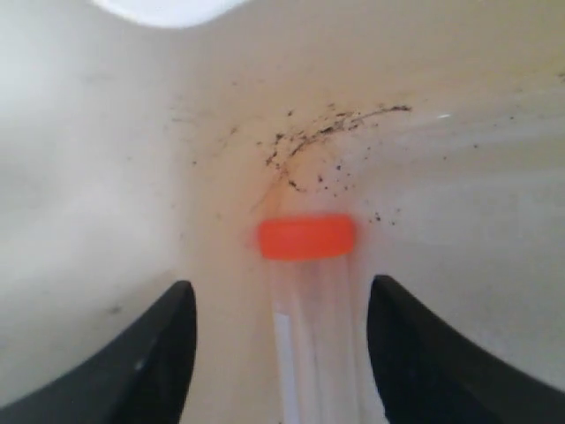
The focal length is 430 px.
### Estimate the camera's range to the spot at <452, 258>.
139 millimetres

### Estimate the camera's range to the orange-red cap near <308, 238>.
153 millimetres

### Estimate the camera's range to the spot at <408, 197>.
147 millimetres

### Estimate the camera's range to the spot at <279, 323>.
175 millimetres

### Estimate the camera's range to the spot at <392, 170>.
151 millimetres

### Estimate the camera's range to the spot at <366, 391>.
155 millimetres

